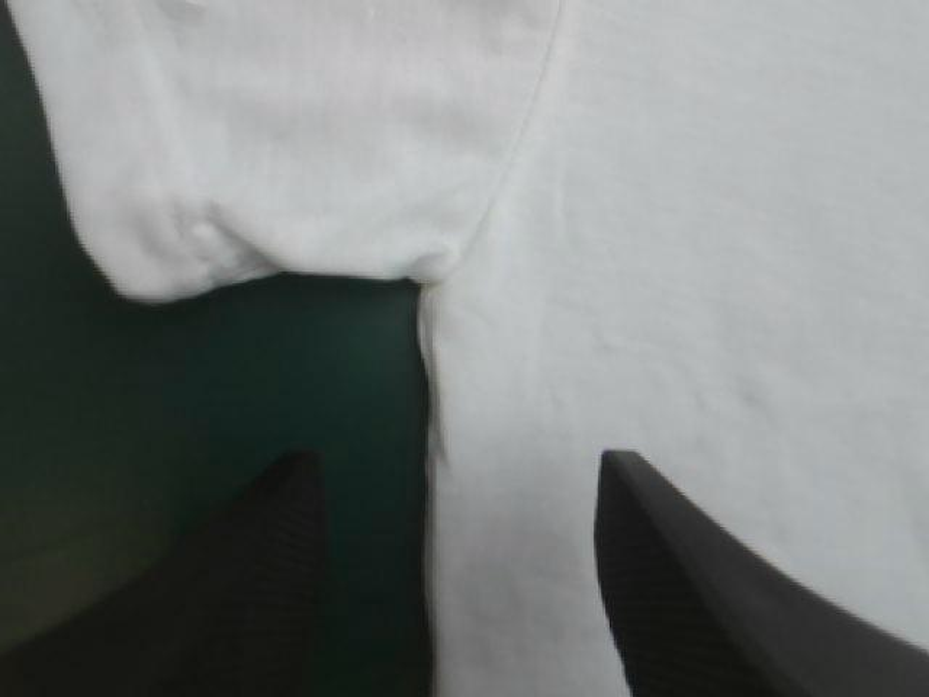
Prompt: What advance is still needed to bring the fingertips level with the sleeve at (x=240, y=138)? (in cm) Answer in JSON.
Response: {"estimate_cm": 4}

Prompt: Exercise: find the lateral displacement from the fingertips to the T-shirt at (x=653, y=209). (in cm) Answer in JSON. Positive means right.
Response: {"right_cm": 4}

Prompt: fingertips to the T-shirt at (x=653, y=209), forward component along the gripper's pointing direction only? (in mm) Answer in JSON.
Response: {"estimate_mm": 46}

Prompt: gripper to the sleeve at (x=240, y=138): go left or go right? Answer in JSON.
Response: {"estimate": "left"}

